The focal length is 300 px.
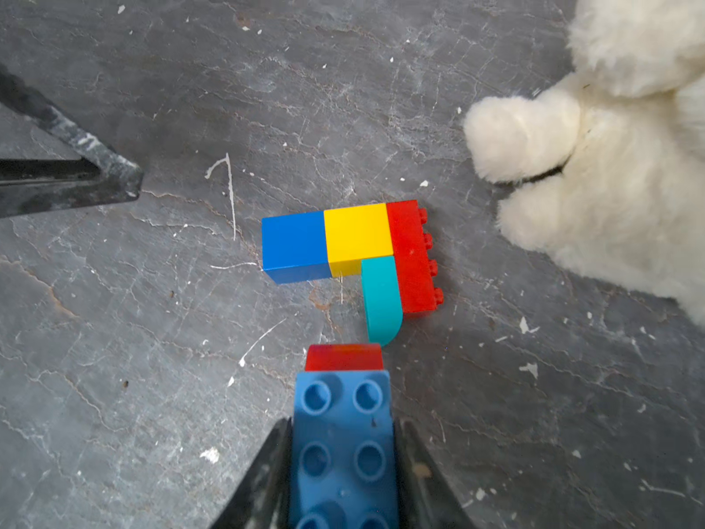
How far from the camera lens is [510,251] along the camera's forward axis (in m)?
0.199

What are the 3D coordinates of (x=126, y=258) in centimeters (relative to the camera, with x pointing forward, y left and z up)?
(20.5, 15.9, 0.4)

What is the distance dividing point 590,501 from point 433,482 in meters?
0.165

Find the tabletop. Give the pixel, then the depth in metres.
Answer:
(124, 366), 0.185 metres

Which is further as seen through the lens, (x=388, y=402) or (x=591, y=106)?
(x=591, y=106)

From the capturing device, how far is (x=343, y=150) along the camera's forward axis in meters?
0.223

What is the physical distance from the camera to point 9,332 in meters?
0.193

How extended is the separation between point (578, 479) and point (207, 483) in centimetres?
20.7

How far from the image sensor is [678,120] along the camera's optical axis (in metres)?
0.117

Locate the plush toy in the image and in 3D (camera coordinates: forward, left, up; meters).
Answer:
(627,183), at (0.142, -0.130, 0.036)

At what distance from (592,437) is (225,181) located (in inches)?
10.97

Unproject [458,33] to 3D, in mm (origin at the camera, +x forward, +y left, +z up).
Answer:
(252, -90, 182)

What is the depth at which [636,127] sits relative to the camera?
14.0 centimetres

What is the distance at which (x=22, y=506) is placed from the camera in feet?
0.544

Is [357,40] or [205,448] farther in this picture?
[357,40]

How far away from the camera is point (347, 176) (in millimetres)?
217

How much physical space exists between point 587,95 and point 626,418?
172mm

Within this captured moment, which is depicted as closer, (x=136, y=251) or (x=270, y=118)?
(x=136, y=251)

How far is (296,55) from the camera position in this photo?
249 millimetres
